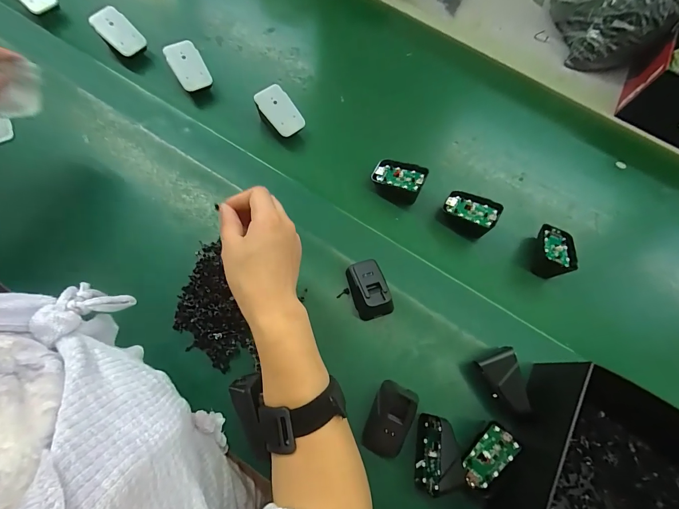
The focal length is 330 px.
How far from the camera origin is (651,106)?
0.488 m

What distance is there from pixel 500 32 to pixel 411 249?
1.430ft

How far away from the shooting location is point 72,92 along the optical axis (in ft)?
1.561

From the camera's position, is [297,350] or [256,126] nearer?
[297,350]

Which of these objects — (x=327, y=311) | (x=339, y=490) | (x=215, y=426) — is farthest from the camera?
(x=327, y=311)

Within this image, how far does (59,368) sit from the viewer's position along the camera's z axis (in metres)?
0.206

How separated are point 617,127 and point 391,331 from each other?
471 millimetres

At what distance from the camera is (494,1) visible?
0.589m

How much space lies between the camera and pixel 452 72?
55.0 cm

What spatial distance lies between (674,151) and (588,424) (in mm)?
437

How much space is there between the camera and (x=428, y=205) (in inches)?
18.10

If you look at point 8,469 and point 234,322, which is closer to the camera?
point 8,469

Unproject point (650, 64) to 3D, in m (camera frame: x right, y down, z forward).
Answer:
(0.454, -0.277, 0.489)

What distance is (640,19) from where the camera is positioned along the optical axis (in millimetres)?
472

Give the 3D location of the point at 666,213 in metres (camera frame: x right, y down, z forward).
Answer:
(0.494, -0.062, 0.506)

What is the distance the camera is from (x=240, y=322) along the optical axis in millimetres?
376

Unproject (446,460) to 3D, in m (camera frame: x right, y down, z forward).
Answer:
(0.102, 0.197, 0.321)

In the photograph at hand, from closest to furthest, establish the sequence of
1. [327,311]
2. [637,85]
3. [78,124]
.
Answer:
[327,311], [78,124], [637,85]

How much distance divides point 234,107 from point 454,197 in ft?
1.136

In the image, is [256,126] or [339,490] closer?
[339,490]

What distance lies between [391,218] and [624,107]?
40.8 cm

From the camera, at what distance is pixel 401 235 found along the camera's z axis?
449 mm

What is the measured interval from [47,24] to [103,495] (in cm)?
63.9
